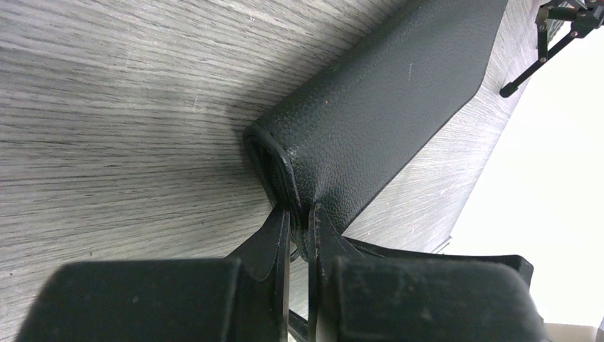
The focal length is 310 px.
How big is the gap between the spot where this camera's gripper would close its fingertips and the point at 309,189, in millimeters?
17

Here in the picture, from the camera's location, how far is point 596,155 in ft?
1.945

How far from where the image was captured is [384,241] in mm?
340

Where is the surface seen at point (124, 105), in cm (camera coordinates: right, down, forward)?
(-5.2, -1.9, 8.9)

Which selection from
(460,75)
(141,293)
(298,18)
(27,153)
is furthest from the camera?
(460,75)

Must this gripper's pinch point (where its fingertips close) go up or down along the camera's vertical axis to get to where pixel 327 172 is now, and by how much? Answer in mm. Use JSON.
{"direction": "up", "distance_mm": 18}

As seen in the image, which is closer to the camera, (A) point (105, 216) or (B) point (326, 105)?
(A) point (105, 216)

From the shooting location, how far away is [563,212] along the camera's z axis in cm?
62.6

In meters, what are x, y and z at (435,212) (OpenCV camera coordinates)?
(0.212, 0.065, 0.487)

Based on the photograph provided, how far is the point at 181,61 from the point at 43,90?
0.120 ft

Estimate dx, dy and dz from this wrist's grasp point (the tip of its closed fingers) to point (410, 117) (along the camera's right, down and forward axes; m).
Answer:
(0.073, -0.053, 0.047)

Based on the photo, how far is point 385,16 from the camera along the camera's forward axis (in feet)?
0.538

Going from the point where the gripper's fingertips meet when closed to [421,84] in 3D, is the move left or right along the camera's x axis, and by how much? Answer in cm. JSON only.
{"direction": "right", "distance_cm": 7.8}

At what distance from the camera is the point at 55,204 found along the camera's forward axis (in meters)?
0.086

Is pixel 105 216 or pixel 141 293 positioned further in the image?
pixel 105 216

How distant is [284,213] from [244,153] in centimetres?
3.1

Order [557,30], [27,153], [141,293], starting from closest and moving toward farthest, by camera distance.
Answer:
[141,293] → [27,153] → [557,30]

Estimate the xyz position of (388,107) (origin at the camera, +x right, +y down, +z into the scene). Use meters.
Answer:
(0.048, -0.036, 0.170)

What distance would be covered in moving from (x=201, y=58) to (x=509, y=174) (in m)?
0.764

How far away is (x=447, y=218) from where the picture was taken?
0.601 metres

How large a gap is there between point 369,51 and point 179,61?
0.090 meters

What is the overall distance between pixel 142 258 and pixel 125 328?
98 mm

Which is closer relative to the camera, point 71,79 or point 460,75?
point 71,79

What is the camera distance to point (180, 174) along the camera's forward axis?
4.43 inches

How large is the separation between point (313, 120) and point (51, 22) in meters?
0.087

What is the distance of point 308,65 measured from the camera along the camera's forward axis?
137 mm

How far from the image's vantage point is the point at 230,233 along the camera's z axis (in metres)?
0.147
